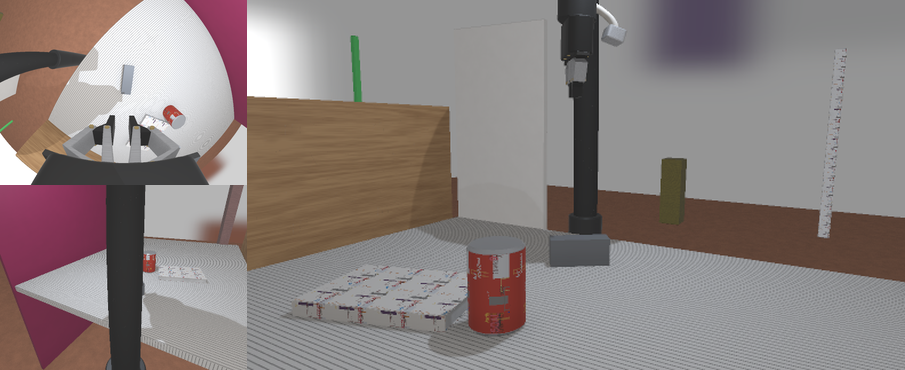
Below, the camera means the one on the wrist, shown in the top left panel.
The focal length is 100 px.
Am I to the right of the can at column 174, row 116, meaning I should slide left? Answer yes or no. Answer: No
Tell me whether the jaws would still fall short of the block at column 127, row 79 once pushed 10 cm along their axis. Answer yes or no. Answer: Yes
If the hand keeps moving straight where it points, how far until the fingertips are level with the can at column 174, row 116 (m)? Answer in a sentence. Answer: The approach depth from the fingertips to the can at column 174, row 116 is about 0.223 m.
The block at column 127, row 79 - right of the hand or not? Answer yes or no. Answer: Yes
